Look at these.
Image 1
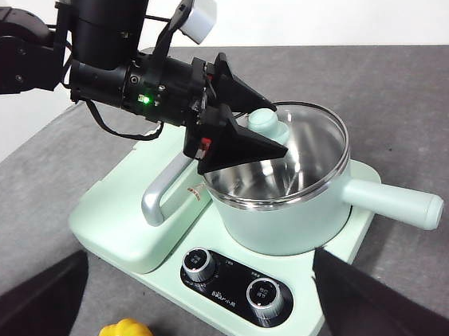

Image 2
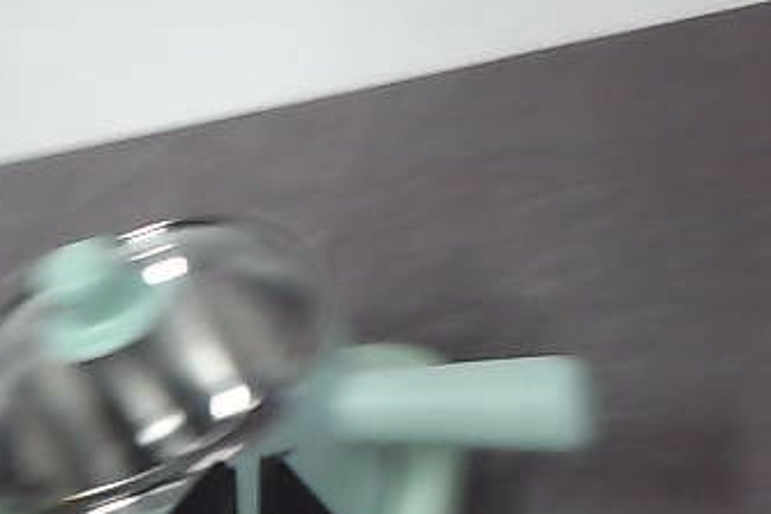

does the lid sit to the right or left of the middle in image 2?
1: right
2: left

2

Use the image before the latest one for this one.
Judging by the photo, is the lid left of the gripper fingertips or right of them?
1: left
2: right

2

